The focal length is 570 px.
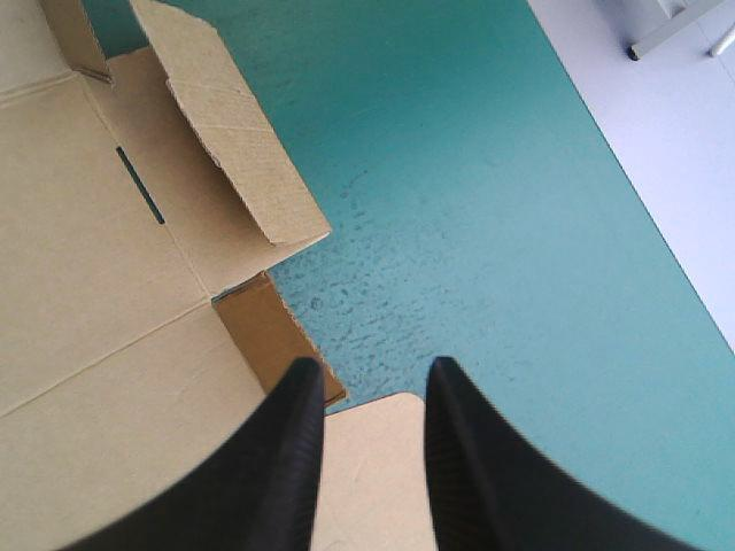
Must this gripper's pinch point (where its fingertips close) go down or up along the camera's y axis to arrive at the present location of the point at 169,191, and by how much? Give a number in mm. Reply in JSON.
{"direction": "up", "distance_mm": 72}

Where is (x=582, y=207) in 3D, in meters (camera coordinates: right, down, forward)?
(0.200, -0.039, 0.528)

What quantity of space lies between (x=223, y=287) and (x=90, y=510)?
0.15 metres

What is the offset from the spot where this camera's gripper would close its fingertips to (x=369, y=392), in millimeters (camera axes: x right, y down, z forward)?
(1, 73, 293)

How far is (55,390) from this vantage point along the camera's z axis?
0.34 metres

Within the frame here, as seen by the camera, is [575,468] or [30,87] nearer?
[30,87]

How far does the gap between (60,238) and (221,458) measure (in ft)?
1.09

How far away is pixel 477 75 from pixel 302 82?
0.17 meters

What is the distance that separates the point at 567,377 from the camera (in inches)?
18.88

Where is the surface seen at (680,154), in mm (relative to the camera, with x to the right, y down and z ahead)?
(829, -250, 1511)

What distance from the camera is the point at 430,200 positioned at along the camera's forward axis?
468 mm

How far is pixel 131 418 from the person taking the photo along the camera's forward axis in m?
0.36

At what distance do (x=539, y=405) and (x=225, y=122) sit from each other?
327mm

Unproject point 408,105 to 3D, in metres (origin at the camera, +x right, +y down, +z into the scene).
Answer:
(0.035, -0.122, 0.480)

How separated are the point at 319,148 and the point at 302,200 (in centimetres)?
5.3

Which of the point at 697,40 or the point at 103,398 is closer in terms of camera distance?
the point at 103,398

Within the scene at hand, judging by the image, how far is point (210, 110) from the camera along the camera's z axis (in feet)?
1.21

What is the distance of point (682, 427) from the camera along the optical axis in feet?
1.69

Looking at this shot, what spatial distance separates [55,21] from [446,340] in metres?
0.35

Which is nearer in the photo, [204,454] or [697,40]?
[204,454]

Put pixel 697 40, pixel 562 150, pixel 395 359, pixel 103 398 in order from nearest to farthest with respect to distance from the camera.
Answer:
pixel 103 398, pixel 395 359, pixel 562 150, pixel 697 40

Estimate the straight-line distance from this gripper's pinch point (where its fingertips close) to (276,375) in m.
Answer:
0.27

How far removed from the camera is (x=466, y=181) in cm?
48.6

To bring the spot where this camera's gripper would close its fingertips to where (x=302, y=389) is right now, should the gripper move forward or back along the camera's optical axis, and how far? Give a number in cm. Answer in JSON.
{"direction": "back", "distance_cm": 2.1}

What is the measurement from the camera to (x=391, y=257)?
44.4 cm

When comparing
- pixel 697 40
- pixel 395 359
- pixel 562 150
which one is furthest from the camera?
pixel 697 40

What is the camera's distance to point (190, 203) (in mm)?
396
